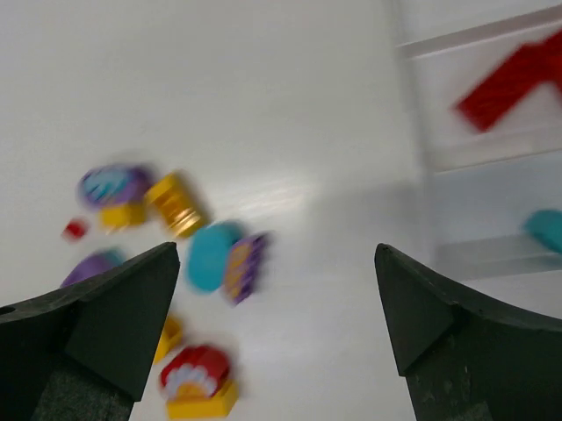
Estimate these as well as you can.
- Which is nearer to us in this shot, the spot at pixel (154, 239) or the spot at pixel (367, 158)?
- the spot at pixel (367, 158)
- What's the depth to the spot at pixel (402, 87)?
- 0.293 m
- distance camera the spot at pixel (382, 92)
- 0.298 m
